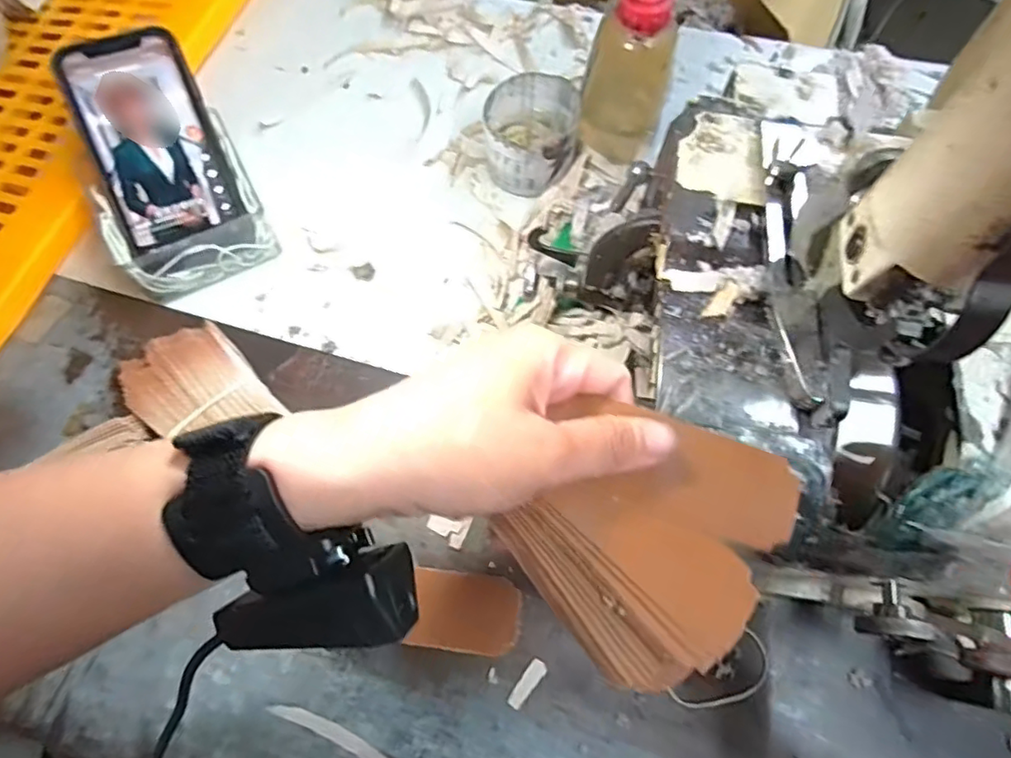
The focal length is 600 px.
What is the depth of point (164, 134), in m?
0.388
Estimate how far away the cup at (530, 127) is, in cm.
44.7
